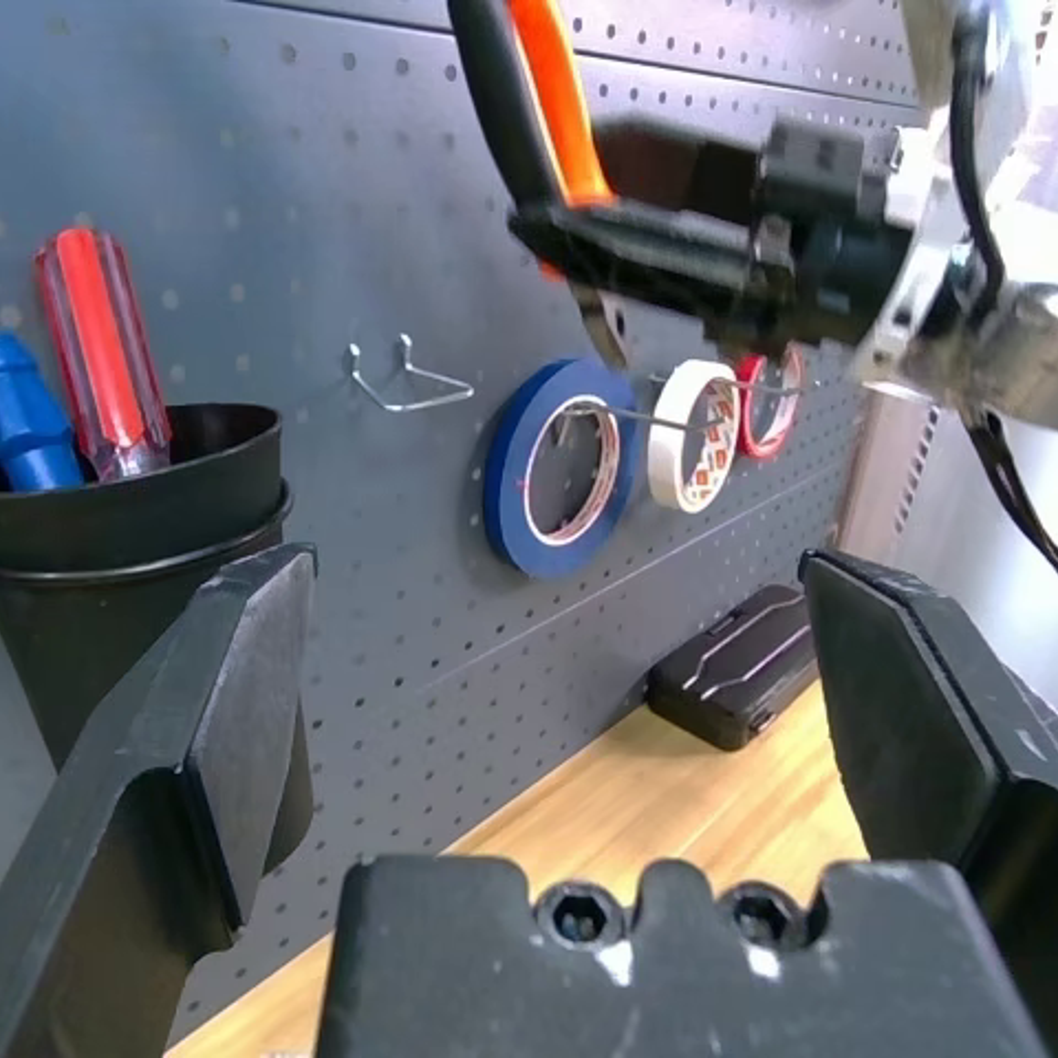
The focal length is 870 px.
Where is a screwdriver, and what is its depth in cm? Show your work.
Location: (84, 274)
Endpoints: (60, 362), (143, 342)
Apparent size = sqrt((143 - 60)**2 + (362 - 342)**2) = 85 px
True size ~ 2.2 cm
Distance from the camera = focal length * true size / apparent size = 870 * 2.2 / 85 = 22.5 cm
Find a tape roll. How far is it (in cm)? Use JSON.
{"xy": [569, 384], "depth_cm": 43.3}
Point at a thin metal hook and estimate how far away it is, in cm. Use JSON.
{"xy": [402, 342], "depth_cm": 35.6}
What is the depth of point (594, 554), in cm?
49.2
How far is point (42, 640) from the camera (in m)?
0.20
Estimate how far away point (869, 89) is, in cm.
59.8
